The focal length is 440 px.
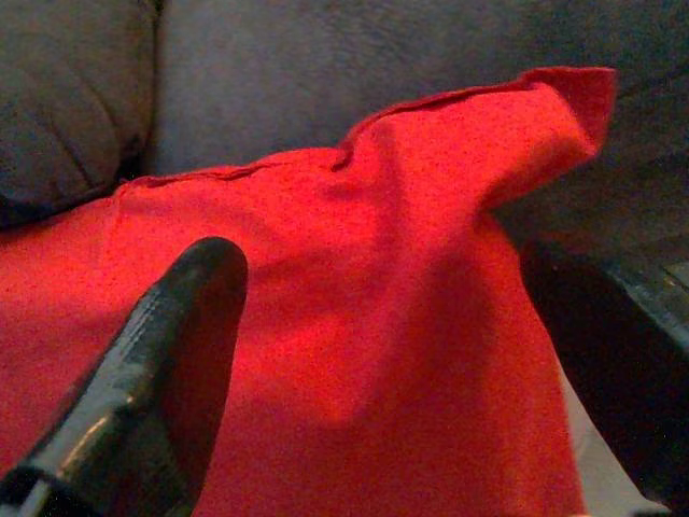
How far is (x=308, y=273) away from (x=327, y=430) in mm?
45

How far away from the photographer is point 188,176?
0.572ft

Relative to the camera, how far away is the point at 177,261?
3.34 inches

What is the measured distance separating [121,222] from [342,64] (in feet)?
0.384

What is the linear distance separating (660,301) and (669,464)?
0.079ft

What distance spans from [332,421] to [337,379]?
0.011 metres

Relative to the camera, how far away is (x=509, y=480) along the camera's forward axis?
0.390 feet

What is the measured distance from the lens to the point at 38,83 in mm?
179

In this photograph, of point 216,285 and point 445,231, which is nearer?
point 216,285

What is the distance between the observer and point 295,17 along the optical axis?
8.38 inches

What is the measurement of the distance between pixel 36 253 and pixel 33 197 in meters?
0.027

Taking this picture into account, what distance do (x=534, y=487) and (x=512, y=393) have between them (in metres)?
0.030

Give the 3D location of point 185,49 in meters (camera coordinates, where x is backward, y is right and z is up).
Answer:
(-0.239, -0.088, 0.112)

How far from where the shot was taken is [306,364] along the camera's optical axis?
0.404 ft

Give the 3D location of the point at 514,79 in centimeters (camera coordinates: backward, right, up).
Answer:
(-17.2, 6.7, 6.8)

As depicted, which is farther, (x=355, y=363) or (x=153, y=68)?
(x=153, y=68)

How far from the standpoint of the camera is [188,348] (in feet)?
0.221

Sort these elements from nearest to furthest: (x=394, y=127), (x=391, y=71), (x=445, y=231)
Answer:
(x=445, y=231) < (x=394, y=127) < (x=391, y=71)

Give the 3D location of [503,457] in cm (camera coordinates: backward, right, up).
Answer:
(-12.0, 4.4, -5.7)

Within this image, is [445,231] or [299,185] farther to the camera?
[299,185]

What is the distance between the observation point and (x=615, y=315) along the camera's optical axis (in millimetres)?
71

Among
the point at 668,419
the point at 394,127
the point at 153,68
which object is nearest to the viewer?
the point at 668,419

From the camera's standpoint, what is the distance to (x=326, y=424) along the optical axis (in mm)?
117
